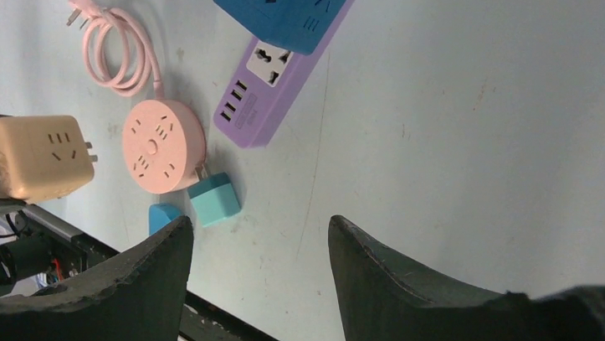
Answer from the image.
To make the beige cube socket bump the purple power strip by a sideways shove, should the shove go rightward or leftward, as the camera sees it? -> Rightward
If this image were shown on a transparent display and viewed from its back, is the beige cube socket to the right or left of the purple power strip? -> Right
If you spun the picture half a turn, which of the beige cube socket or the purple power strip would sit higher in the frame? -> The beige cube socket
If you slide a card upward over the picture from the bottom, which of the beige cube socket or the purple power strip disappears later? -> The purple power strip
